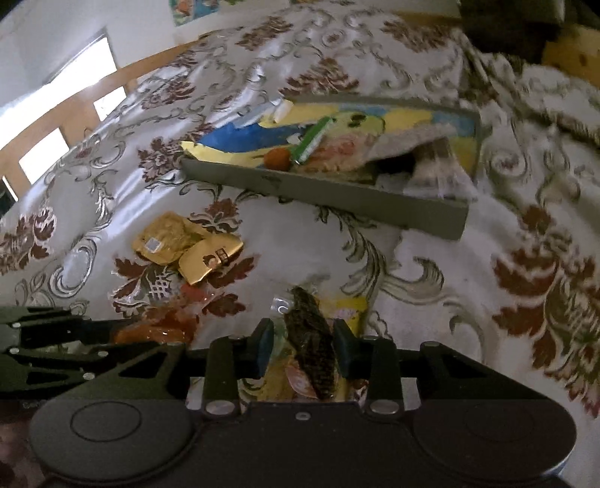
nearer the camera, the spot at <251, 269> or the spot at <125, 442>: the spot at <125, 442>
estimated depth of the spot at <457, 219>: 19.2 centimeters
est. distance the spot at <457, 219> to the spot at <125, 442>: 22.8 centimeters
